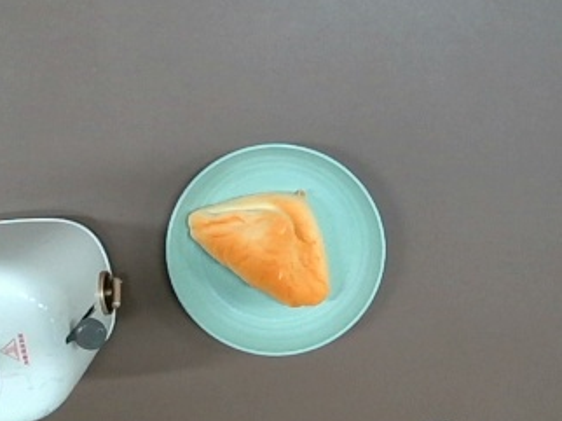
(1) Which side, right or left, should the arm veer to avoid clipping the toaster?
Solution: Right.
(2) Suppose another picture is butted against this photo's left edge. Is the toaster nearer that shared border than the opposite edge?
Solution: Yes.
